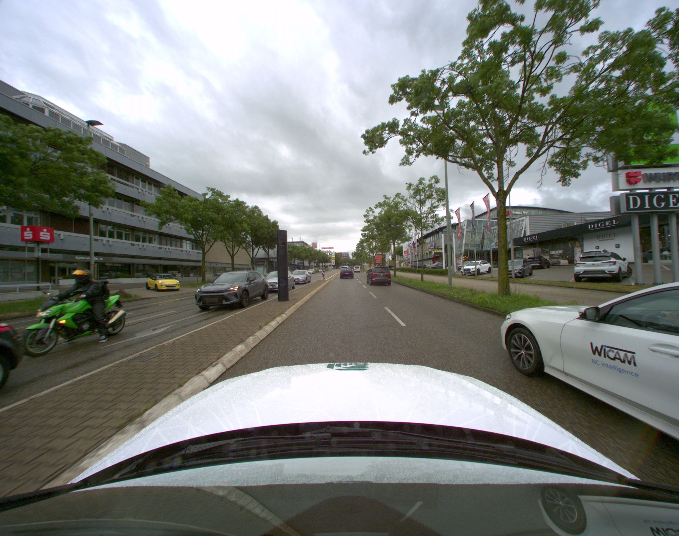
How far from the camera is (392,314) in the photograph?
26.9 ft

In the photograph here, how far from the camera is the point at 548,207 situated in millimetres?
70609

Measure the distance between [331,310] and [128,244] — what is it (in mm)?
39148

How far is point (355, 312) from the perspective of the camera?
28.2ft

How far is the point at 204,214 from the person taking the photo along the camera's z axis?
87.9ft

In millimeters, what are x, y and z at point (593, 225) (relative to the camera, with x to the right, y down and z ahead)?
(24626, -3967, 25107)

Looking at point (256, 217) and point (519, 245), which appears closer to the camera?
point (256, 217)

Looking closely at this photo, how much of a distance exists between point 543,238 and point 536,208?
50447 mm

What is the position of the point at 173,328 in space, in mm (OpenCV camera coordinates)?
(-4639, 1646, 6888)

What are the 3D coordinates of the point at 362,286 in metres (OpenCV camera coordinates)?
(1.49, 1.58, 20.22)

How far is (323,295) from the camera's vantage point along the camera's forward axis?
14030mm

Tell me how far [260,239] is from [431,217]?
1134 inches

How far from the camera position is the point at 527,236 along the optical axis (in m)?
35.0

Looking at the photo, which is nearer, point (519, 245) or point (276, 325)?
point (276, 325)

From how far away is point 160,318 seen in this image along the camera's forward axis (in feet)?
28.6

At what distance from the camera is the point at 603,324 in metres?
2.51

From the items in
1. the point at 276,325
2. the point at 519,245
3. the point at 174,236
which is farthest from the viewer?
the point at 174,236

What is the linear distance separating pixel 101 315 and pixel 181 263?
42749 millimetres

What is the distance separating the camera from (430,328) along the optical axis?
6182 mm

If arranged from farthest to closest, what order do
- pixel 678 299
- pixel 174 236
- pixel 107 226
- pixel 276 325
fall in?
pixel 174 236 > pixel 107 226 > pixel 276 325 > pixel 678 299

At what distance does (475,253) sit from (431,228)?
6.25m

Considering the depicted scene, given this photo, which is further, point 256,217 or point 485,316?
point 256,217

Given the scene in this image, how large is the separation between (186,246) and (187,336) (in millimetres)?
49510
